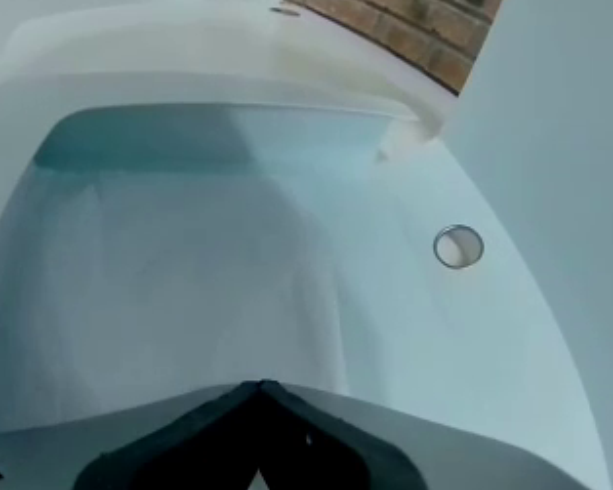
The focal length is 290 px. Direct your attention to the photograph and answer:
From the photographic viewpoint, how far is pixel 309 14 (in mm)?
544

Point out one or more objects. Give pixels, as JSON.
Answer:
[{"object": "sheet", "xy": [147, 299]}]

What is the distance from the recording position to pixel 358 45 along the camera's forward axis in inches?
17.65

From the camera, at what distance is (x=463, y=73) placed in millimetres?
392

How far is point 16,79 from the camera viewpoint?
182 millimetres

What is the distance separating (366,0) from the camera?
0.460 metres

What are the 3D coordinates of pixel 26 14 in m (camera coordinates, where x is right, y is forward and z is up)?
(-0.586, 0.360, 0.515)

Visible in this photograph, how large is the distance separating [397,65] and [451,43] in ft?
0.299

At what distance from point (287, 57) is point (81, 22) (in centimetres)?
33.6

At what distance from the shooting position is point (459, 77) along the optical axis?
1.306 feet

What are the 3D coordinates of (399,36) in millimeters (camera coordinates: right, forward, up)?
(171, 444, 356)

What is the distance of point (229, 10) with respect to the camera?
0.447 meters

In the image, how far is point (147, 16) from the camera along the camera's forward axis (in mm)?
355
